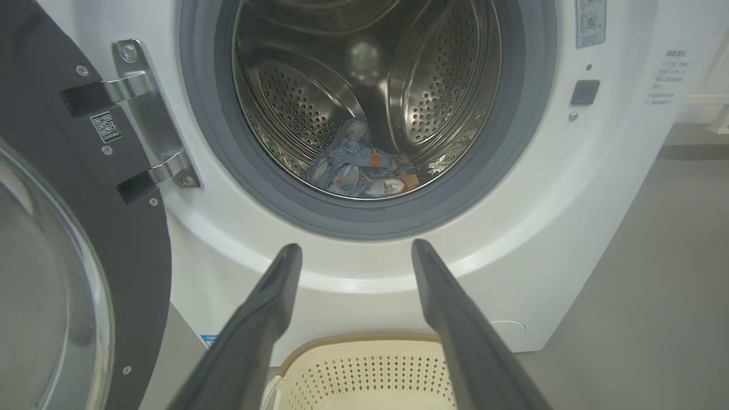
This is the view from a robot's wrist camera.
- measured depth of point (142,343) (cm): 23.7
- point (511,94) depth value (cm): 26.4
- depth to the door @ (69,239) (cm): 13.6
- point (642,265) observed depth (cm): 63.2
